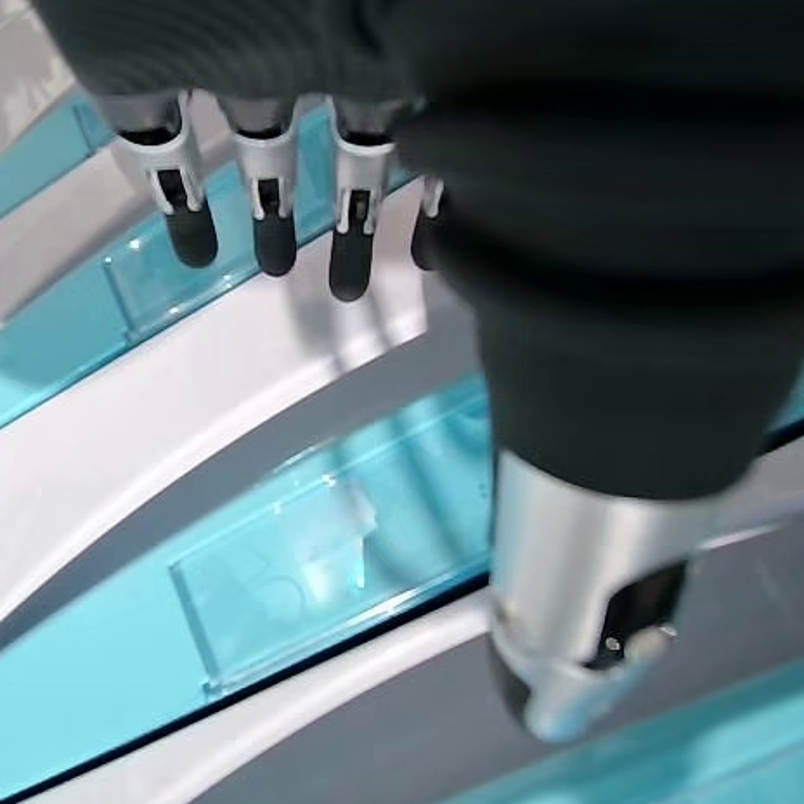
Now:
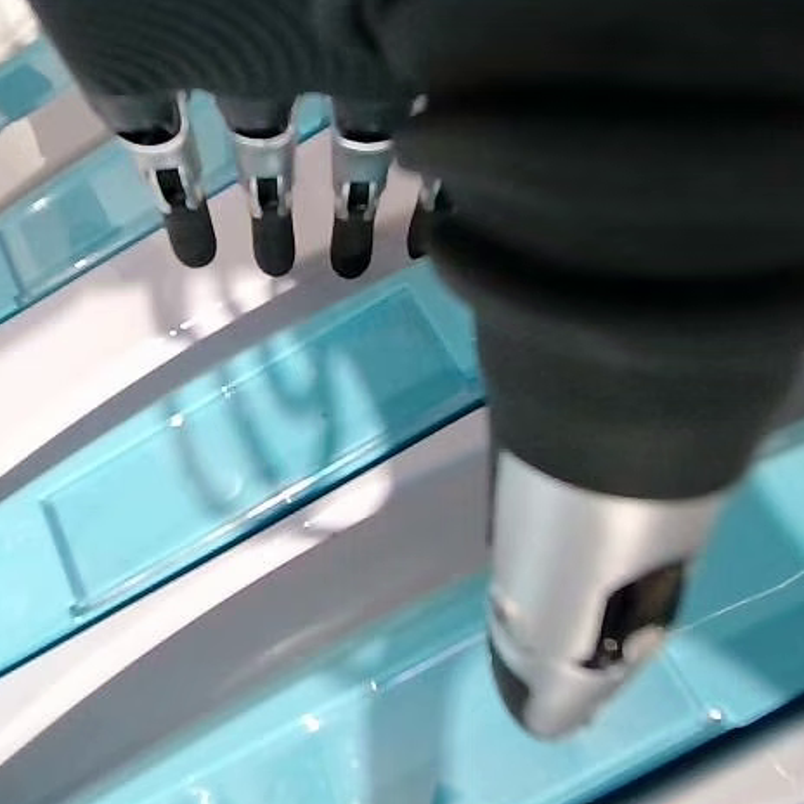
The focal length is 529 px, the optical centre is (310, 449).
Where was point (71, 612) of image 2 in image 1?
[205, 689]
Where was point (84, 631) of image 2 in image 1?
[218, 708]
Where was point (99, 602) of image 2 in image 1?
[234, 677]
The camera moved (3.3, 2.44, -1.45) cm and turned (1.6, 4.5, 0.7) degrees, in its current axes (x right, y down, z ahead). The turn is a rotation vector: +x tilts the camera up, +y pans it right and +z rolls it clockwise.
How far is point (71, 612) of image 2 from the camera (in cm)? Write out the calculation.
In image 1: (205, 689)
Lens distortion: small
Without the rotation = (205, 689) rotated by (-1.6, -4.5, -0.7) degrees = (162, 713)
Shift in y = 713 - 612 = 101 px
Pixels from centre = 713 - 449 = 264 px
Depth = (focal length * move down - pixels from centre * move ahead) / shift = (529 * 2.44 - 264 * (-1.45)) / 101 = (1290.76 - (-382.8)) / 101 = 1673.56 / 101 = 16.6 cm
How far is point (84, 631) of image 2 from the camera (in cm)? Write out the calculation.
In image 1: (218, 708)
Lens distortion: small
Without the rotation = (218, 708) rotated by (-1.6, -4.5, -0.7) degrees = (176, 733)
Shift in y = 733 - 631 = 102 px
Pixels from centre = 733 - 449 = 284 px
Depth = (focal length * move down - pixels from centre * move ahead) / shift = (529 * 2.44 - 284 * (-1.45)) / 102 = (1290.76 - (-411.8)) / 102 = 1702.56 / 102 = 16.7 cm
